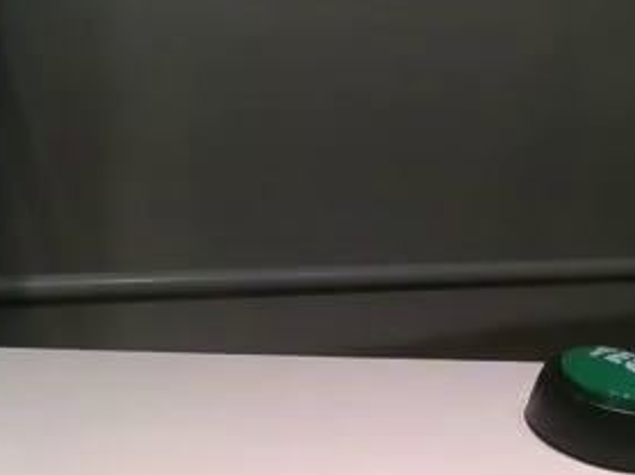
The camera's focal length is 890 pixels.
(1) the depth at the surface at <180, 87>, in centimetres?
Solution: Looks like 88.5 cm.
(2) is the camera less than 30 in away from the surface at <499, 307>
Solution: No.
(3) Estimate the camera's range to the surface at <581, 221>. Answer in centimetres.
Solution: It's roughly 107.0 cm from the lens.
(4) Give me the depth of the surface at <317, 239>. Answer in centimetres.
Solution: About 97.6 cm from the camera.
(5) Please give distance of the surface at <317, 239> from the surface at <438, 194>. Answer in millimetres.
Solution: Somewhere around 147 mm.
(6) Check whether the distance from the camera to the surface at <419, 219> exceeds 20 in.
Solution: Yes.
